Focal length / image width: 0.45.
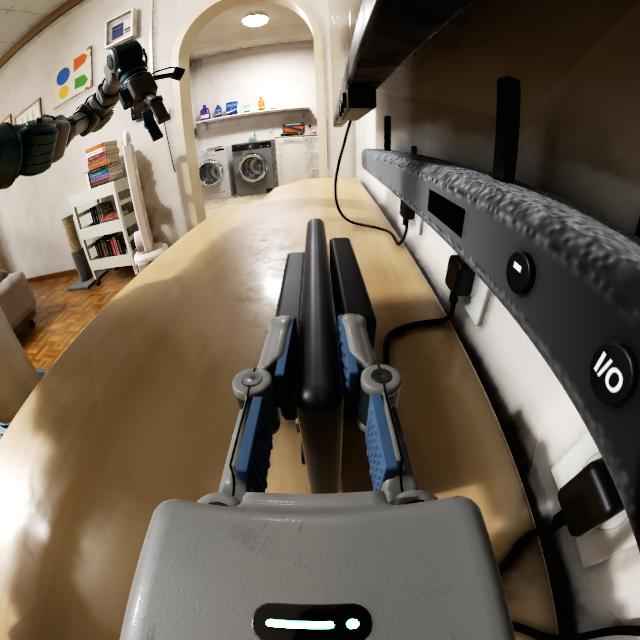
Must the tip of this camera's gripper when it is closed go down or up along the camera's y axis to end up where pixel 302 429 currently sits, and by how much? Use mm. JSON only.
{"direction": "down", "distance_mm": 30}

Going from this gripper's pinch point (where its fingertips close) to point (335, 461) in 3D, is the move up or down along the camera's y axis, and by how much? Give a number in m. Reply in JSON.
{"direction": "down", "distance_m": 0.053}

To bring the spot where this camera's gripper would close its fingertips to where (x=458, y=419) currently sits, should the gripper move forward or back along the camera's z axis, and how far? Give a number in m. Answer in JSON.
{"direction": "forward", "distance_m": 0.086}

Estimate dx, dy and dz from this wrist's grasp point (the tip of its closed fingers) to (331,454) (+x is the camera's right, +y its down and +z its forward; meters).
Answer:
(0.006, 0.046, -0.013)

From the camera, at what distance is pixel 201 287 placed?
44.0 centimetres

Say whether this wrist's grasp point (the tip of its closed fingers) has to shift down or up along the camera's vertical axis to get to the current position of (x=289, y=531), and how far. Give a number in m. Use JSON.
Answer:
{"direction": "down", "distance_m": 0.024}

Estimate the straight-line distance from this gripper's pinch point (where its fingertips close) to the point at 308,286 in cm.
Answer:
4.9

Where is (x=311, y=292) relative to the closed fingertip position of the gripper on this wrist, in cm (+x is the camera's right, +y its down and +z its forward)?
(-0.4, -3.1, 2.7)

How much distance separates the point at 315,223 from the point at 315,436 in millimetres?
217

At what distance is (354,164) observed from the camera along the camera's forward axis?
1637 millimetres

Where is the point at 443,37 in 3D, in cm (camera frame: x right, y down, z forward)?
(17.3, -39.5, 24.2)

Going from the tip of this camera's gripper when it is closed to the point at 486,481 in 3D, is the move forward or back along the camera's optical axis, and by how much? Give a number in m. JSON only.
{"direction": "forward", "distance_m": 0.035}

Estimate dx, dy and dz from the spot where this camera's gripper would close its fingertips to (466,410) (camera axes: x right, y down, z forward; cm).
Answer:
(13.2, 6.5, 9.3)

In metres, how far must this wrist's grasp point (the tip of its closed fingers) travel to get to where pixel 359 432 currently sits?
0.118

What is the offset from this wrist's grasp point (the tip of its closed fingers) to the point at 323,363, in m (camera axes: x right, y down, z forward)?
(0.002, 0.002, -0.020)

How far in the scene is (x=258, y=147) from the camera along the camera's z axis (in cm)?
365.6

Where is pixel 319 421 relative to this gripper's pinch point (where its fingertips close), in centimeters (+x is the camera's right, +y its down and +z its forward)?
(0.1, 2.3, -3.0)

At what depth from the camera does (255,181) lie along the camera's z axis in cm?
392.6
